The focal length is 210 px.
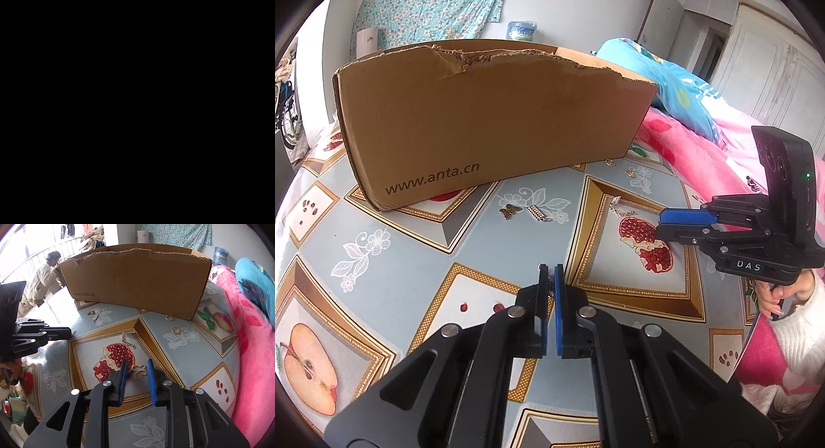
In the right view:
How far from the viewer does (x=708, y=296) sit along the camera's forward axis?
0.490 feet

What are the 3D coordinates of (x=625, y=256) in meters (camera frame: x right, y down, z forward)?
(0.058, 0.029, 0.162)

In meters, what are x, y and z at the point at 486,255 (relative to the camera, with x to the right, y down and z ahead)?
(-0.045, 0.024, 0.138)

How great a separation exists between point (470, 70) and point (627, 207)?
0.591 ft

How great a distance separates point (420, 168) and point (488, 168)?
0.06 m

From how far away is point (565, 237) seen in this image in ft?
0.53

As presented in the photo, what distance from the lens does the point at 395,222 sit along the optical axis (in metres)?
0.13

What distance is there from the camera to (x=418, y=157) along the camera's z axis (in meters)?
0.12

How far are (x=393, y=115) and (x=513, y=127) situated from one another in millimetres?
88

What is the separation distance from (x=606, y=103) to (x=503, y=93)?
0.10 m

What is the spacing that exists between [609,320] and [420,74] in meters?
0.15

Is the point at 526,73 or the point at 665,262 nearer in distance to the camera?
the point at 526,73

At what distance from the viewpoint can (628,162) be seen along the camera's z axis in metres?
0.27

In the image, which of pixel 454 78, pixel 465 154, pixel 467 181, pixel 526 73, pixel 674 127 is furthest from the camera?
pixel 674 127

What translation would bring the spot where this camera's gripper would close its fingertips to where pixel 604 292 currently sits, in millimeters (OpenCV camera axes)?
(36, 16, 8)

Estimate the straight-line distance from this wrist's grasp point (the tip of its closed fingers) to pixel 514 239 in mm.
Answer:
40

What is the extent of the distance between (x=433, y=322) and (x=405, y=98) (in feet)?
0.42

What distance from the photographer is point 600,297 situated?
0.14 metres

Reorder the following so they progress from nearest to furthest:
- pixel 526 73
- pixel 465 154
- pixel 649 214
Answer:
1. pixel 526 73
2. pixel 465 154
3. pixel 649 214

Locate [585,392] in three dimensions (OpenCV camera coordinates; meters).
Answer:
(0.019, 0.099, 0.091)

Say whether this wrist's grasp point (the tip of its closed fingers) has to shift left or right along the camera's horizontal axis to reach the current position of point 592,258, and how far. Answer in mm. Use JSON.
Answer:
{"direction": "right", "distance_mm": 30}

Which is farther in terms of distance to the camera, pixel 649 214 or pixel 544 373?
pixel 649 214

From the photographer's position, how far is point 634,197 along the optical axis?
21.7 centimetres

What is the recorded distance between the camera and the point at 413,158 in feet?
0.39

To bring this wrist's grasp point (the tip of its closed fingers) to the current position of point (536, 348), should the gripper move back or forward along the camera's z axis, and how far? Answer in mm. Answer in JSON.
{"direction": "back", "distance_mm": 62}

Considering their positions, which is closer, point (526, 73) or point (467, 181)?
point (526, 73)

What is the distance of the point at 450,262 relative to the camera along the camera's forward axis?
0.416 ft
